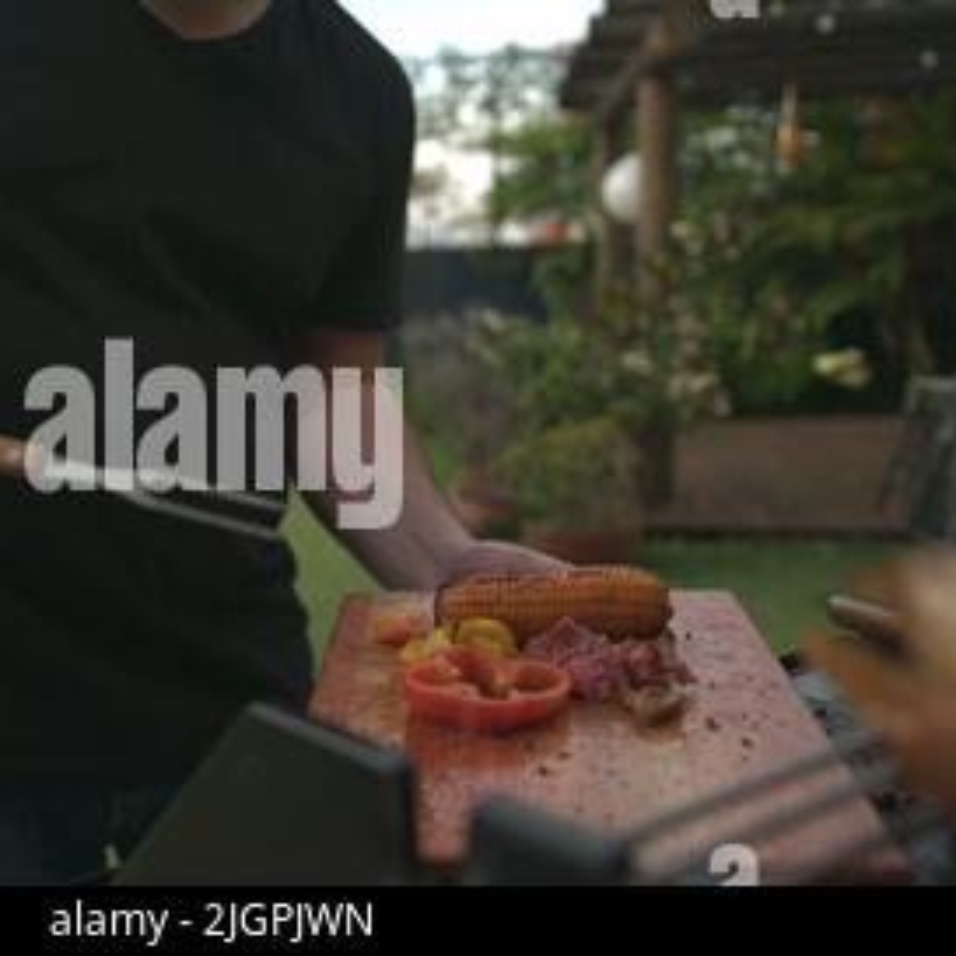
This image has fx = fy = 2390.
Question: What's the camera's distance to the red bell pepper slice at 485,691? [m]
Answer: Approximately 1.755m.

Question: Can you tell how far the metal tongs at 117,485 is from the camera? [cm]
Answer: Approximately 145.2cm.

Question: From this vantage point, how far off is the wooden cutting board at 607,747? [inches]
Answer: Approximately 65.8in.

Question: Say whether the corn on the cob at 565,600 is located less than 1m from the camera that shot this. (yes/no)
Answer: No.

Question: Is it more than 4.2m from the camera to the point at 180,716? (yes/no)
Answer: No.

